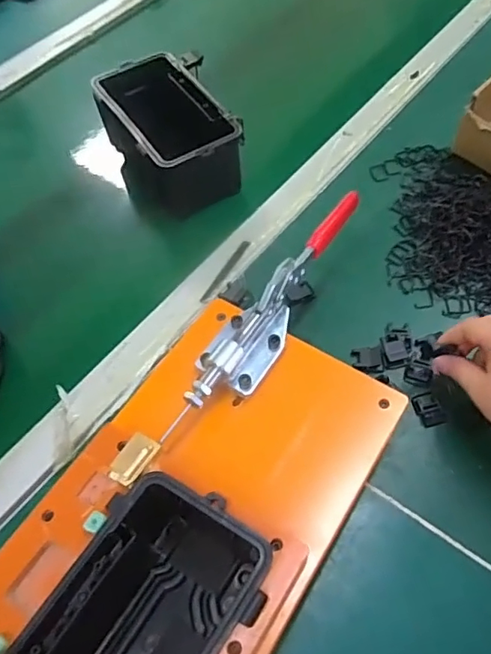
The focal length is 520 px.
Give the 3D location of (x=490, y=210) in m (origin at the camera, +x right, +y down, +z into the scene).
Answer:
(0.255, -0.116, 0.527)

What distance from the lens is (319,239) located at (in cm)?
42.6

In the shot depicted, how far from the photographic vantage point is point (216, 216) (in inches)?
24.86

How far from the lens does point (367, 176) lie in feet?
2.004

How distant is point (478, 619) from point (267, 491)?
192 millimetres

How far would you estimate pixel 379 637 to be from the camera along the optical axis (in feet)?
1.170

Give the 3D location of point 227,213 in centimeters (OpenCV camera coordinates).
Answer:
(-1.6, -12.7, 63.2)

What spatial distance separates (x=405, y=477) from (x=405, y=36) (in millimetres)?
1406

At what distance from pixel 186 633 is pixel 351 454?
0.551 ft

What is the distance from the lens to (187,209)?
61.9cm

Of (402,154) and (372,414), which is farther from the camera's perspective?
(402,154)

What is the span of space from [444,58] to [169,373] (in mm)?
597

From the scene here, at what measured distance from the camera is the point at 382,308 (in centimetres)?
51.6

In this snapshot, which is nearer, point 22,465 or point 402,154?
point 22,465

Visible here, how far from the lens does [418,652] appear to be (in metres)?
0.350

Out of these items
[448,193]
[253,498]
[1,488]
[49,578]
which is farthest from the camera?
[448,193]

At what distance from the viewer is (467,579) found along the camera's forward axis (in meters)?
0.375

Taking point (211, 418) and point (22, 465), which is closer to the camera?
point (211, 418)

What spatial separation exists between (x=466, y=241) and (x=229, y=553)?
1.257ft

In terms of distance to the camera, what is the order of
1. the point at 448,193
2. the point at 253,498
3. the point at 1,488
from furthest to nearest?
the point at 448,193 → the point at 1,488 → the point at 253,498

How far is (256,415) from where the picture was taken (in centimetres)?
38.1

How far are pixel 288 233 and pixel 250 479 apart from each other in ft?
0.963

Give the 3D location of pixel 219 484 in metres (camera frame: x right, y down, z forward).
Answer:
(-0.016, 0.113, 0.357)
